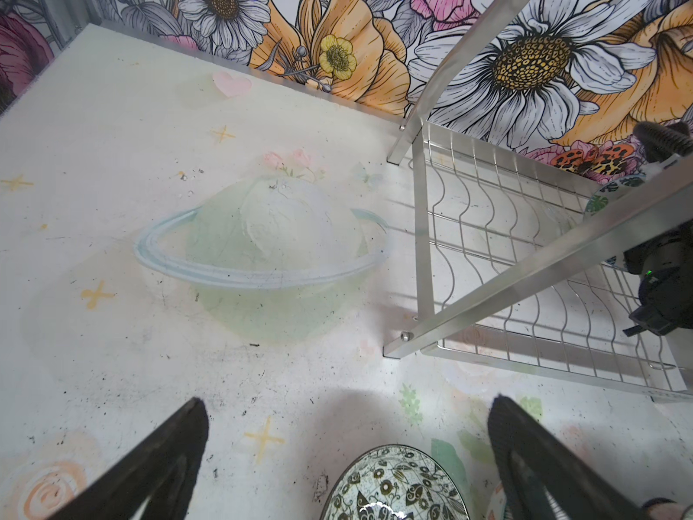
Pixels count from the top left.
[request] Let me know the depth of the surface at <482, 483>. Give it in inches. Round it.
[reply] 11 in
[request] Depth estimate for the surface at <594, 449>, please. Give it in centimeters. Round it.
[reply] 33 cm
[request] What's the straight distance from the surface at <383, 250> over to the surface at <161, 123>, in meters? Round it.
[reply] 0.31 m
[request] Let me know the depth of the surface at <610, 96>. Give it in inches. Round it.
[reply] 18 in
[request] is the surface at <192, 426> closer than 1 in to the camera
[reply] no
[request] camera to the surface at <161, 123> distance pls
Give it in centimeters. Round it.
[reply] 35 cm
